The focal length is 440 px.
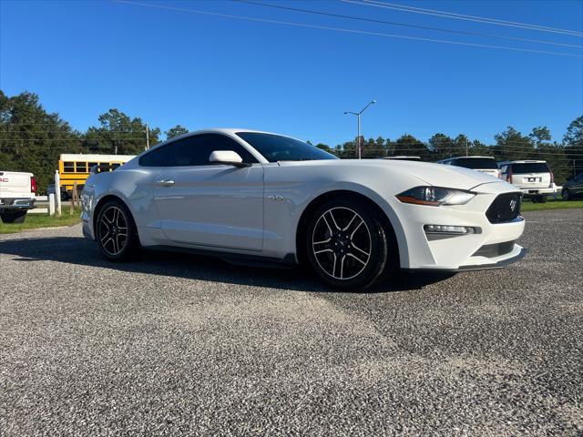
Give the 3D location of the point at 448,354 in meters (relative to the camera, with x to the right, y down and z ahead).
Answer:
(0.83, 0.72, 2.32)

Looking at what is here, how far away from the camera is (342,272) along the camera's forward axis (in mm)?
3629

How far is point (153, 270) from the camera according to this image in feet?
15.5

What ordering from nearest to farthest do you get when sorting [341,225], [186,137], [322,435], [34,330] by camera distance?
1. [322,435]
2. [34,330]
3. [341,225]
4. [186,137]

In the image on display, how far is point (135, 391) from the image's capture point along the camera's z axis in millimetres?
1977

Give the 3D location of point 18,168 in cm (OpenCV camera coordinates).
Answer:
(-3686, -671, 5912)

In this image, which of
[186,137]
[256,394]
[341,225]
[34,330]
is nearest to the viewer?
[256,394]

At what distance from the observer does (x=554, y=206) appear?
15.6m

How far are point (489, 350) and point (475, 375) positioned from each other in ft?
1.16

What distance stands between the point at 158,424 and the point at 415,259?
223 centimetres

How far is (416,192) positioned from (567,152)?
90119 millimetres

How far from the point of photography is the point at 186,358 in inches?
92.0

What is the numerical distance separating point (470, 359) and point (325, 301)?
4.26ft

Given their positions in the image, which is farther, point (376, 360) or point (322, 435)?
point (376, 360)

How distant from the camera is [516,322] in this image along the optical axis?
2.81 meters

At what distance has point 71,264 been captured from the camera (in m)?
5.13

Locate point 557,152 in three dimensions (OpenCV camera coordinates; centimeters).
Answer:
(4555, -1129, 7481)

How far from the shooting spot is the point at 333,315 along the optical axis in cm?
302

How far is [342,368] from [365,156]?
76049mm

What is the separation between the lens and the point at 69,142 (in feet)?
241

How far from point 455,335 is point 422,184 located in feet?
4.02

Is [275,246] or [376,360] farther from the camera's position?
[275,246]

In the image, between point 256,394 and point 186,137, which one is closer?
point 256,394
